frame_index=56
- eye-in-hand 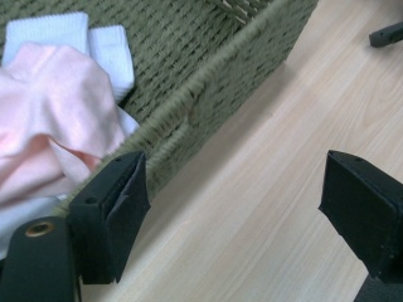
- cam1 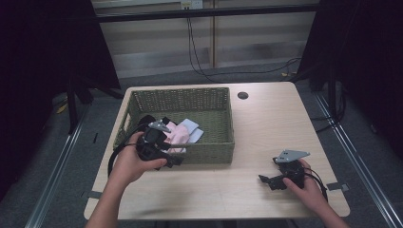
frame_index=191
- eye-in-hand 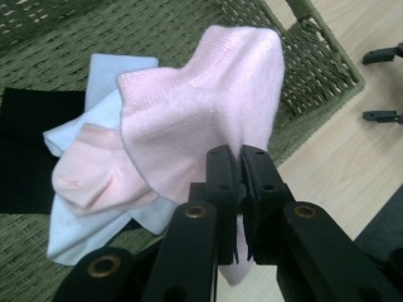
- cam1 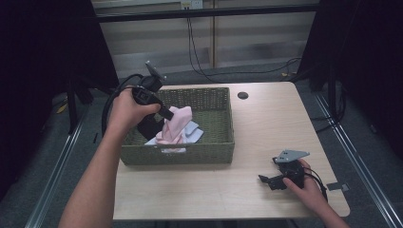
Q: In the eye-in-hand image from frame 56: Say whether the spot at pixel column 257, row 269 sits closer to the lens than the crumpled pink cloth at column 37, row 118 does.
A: No.
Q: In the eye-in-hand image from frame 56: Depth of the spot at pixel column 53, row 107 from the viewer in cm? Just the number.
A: 18.3
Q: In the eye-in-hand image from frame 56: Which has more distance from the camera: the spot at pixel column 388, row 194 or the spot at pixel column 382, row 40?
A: spot at pixel column 382, row 40
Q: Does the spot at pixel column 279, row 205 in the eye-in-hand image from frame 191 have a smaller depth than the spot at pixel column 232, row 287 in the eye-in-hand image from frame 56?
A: Yes.
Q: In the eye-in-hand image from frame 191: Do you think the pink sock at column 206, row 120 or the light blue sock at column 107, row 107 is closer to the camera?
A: pink sock
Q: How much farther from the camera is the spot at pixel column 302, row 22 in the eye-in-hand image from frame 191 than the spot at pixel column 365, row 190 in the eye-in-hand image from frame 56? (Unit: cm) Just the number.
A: 18.3
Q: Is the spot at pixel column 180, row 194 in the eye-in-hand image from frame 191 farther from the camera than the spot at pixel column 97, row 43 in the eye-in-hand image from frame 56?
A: No.
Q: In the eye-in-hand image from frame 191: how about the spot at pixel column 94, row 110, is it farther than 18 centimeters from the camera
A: Yes.
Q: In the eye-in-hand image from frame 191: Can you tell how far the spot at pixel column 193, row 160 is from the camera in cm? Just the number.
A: 14.0
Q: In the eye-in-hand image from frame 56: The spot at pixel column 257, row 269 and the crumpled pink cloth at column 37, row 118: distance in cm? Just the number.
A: 19.6
